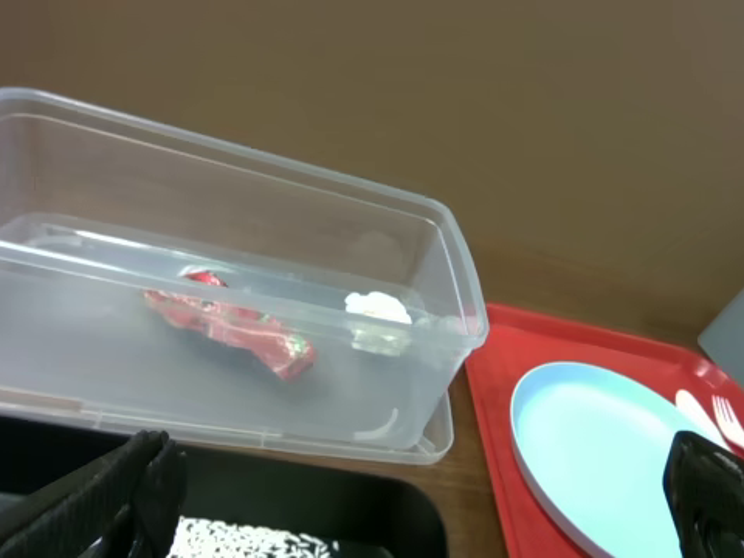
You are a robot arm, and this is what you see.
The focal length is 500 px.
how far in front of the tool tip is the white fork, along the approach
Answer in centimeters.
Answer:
27.1 cm
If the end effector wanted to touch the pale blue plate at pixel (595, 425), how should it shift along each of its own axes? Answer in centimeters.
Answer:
13.2 cm to the right; 20.1 cm down; 23.0 cm forward
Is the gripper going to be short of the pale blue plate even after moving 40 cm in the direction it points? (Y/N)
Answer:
N
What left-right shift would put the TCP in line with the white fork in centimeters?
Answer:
26.9 cm to the right
